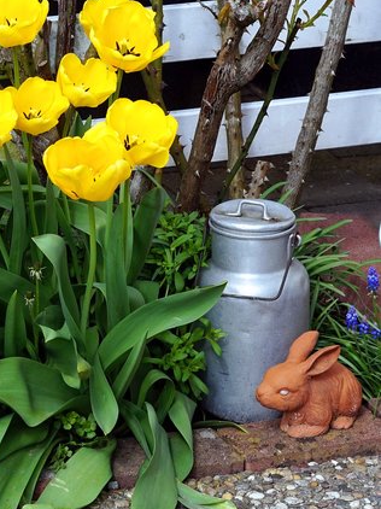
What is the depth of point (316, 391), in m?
3.010
